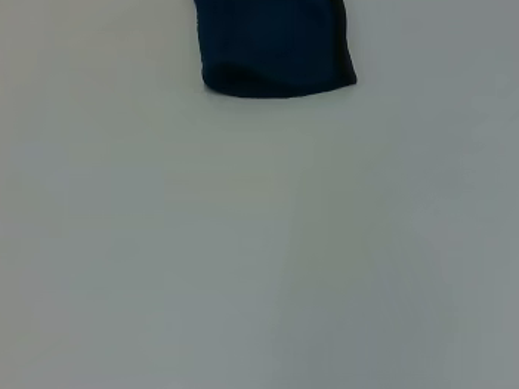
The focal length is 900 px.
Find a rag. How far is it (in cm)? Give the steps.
Pixel: (274, 28)
Edge pixels: (199, 36), (344, 20)
Size in pixels = √((344 - 199)² + (36 - 20)²) = 146 px
Real size ≈ 10.5 cm
Depth = focal length · real size / size in pixels = 900 · 10.5 / 146 = 64.7 cm
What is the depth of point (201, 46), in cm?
61.8
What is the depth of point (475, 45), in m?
0.637
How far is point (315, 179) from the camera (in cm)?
57.5
